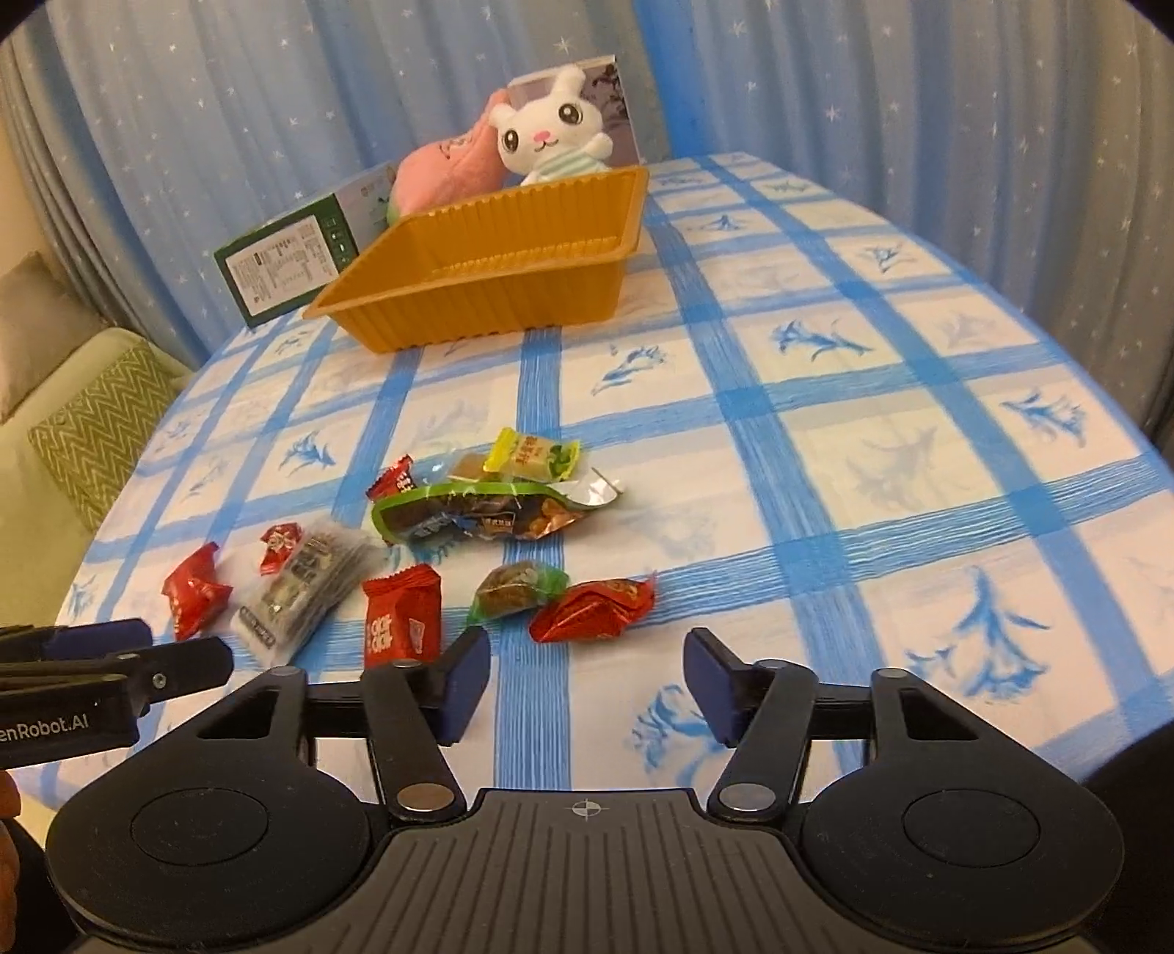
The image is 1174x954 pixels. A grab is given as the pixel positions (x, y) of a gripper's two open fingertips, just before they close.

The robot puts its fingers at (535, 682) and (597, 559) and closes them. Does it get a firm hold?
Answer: Yes

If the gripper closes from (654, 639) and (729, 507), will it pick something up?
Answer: No

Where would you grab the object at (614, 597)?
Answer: [[531, 677], [594, 563]]

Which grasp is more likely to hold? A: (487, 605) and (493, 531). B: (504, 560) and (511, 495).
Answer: B

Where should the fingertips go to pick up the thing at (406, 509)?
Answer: [[456, 580], [547, 474]]

